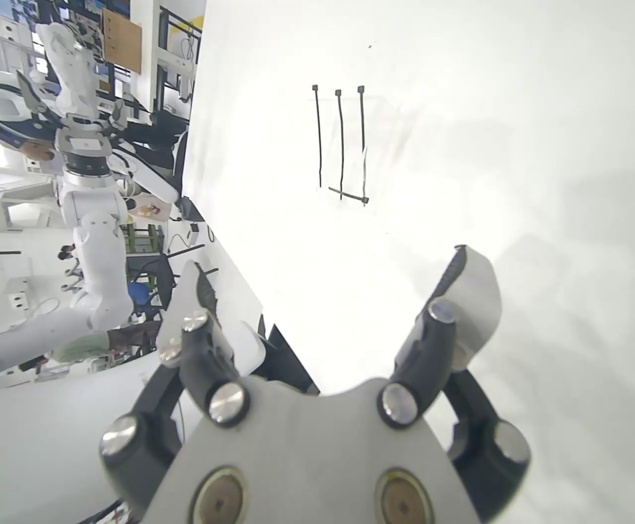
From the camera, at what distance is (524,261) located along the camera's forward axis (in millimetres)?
149

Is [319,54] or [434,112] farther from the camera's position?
[319,54]

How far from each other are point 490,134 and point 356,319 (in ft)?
0.635

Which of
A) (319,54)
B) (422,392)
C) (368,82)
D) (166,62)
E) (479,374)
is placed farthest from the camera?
(166,62)

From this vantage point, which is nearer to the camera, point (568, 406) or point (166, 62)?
point (568, 406)

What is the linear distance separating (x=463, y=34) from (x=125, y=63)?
72.71 inches

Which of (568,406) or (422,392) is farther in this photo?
(568,406)

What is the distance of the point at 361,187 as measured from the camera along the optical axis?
0.233 m

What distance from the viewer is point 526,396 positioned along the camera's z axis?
0.489 ft

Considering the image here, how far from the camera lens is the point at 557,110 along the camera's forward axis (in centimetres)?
13.5

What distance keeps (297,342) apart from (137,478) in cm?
25.3

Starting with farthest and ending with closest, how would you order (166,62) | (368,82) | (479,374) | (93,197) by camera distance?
1. (166,62)
2. (93,197)
3. (368,82)
4. (479,374)

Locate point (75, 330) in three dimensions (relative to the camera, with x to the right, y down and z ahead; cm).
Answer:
(-63.9, 20.5, 56.6)

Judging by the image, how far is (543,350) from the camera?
0.471ft

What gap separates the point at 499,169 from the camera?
0.155m

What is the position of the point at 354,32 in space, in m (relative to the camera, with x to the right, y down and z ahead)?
(0.034, -0.227, 0.231)

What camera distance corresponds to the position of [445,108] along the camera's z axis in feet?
0.581

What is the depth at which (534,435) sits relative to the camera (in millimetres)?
146

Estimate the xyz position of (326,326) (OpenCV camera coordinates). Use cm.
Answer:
(0.7, 9.1, 27.0)

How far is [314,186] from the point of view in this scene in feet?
0.921

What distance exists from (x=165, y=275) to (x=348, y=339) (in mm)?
2477

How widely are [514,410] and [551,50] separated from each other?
23.3cm

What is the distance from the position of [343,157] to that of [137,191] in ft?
9.838
